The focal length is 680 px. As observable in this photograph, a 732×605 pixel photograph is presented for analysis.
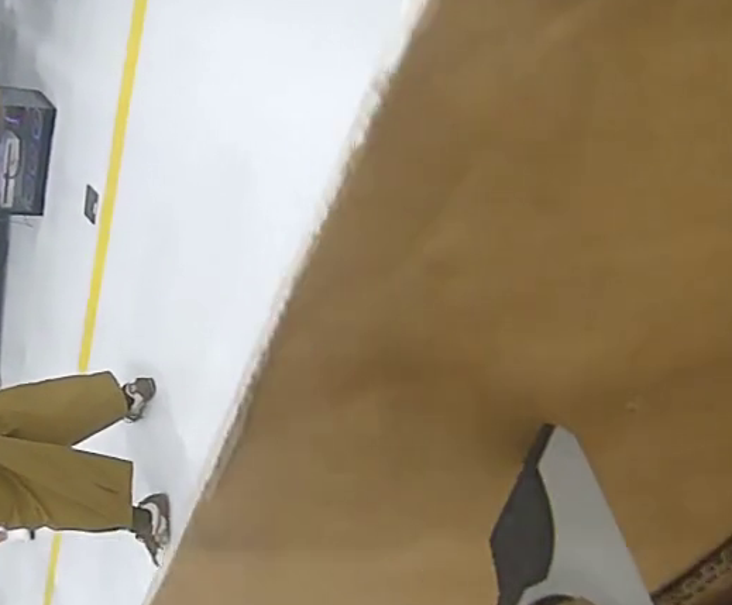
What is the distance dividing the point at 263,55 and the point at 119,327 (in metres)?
1.062

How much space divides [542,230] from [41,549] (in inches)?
137.97

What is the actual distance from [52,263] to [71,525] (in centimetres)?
137.1

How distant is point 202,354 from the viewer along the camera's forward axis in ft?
5.988

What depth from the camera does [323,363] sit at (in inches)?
4.18

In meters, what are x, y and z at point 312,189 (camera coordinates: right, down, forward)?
(-0.115, -0.239, 1.493)

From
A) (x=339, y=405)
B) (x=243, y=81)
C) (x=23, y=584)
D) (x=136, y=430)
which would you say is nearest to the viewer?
(x=339, y=405)

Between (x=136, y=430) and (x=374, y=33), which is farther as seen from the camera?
(x=136, y=430)

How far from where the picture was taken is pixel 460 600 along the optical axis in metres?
0.159

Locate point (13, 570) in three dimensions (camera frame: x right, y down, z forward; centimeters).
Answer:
(-198.2, 152.6, 339.8)

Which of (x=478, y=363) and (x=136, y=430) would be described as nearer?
(x=478, y=363)

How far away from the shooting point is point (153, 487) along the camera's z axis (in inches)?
80.88

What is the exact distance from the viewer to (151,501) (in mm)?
1986

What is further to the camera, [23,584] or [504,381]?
[23,584]

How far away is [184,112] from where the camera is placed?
6.136 feet

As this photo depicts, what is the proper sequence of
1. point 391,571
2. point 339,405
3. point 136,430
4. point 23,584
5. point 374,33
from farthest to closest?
point 23,584 → point 136,430 → point 374,33 → point 391,571 → point 339,405

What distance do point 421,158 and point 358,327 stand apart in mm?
26

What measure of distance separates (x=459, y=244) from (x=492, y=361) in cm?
2.4

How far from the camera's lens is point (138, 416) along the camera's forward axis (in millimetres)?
2094

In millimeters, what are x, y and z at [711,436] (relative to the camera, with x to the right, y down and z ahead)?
(66, 26, 145)

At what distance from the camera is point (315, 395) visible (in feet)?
0.360

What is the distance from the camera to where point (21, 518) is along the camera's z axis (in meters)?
1.540

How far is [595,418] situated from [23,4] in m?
3.371
